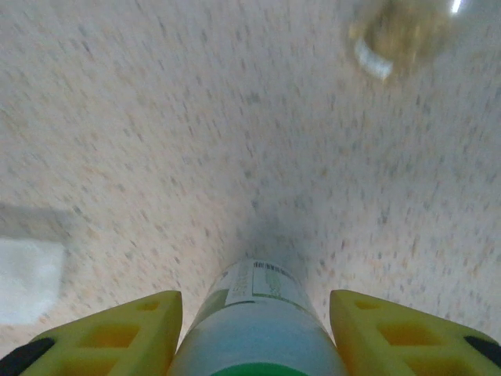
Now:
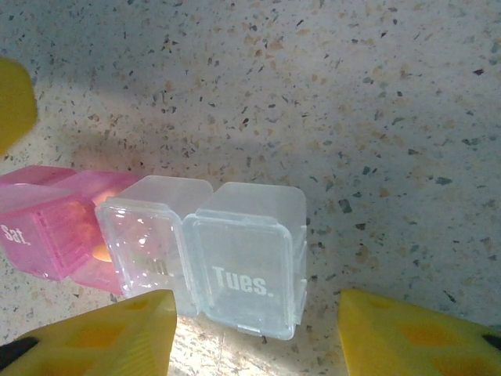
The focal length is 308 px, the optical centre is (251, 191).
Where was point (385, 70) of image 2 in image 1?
[85, 135]
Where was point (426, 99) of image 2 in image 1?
[106, 148]
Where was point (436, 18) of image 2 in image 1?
[104, 107]
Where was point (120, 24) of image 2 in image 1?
out of view
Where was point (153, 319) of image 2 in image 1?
on the gripper
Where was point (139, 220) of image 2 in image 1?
out of view
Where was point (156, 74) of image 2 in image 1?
out of view
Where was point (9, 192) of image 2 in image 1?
out of view
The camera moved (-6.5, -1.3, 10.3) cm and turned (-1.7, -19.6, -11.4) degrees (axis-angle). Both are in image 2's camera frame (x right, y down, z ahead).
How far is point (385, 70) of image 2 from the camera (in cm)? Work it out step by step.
Same point in image 1: (85, 135)
Lens distortion: small
With the camera's turn undone = (85, 135) rotated by (1.7, 19.6, 11.4) degrees = (216, 113)
Disparity in x = 216 − 385 = -169 px
Pixels from centre = 216 − 251 = -35 px
Depth = (focal length × move right − pixels from centre × move ahead) ÷ disparity = (308 × (-6.5) − (-35) × 10.3) ÷ (-169) = (-2002 − (-360.5)) ÷ (-169) = -1641.5 ÷ (-169) = 9.7 cm
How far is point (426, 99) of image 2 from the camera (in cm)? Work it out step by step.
Same point in image 1: (106, 148)
Lens distortion: small
With the camera's turn undone = (106, 148) rotated by (1.7, 19.6, 11.4) degrees = (231, 127)
Disparity in x = 231 − 426 = -195 px
Pixels from centre = 231 − 251 = -20 px
Depth = (focal length × move right − pixels from centre × move ahead) ÷ disparity = (308 × (-6.5) − (-20) × 10.3) ÷ (-195) = (-2002 − (-206)) ÷ (-195) = -1796 ÷ (-195) = 9.2 cm
